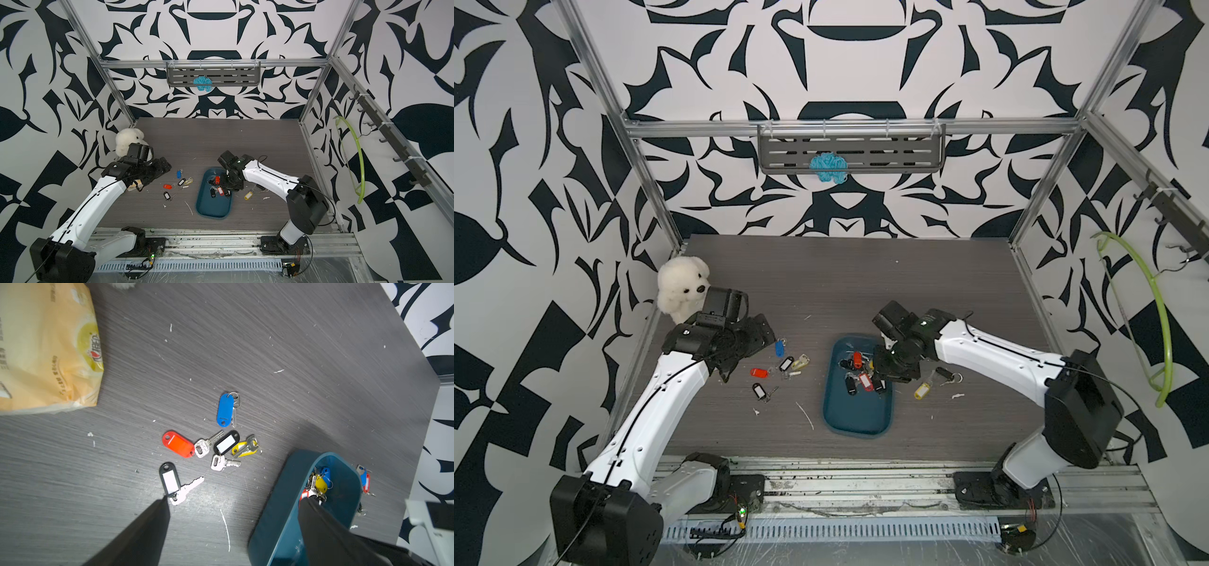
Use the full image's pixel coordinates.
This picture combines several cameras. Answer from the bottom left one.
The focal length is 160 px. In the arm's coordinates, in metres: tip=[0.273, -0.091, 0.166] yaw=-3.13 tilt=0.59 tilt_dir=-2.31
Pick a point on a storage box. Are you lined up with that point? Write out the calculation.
Storage box: pixel (275, 516)
Where the gripper would land: (187, 451)
Offset right in the image ≈ 0.131 m
Offset up in the image ≈ -0.104 m
Image right, in the arm's axes = (cos(yaw), sin(yaw)) = (cos(-3.13), sin(-3.13)) = (-1.000, -0.012)
Image up, in the arm's axes = (-sin(yaw), cos(yaw)) = (0.012, -1.000)
Move = offset right · image right + offset up · image up = 0.131 · (-1.000, -0.012) + (-0.104) · (0.012, -1.000) = (-0.132, 0.102) m
Target = tip + move = (0.273, -0.091) + (-0.132, 0.102) = (0.141, 0.011) m
Distance to move = √((-0.132)² + 0.102²) = 0.167 m
Lined up (within 0.02 m)? 0.167 ≥ 0.02, so no
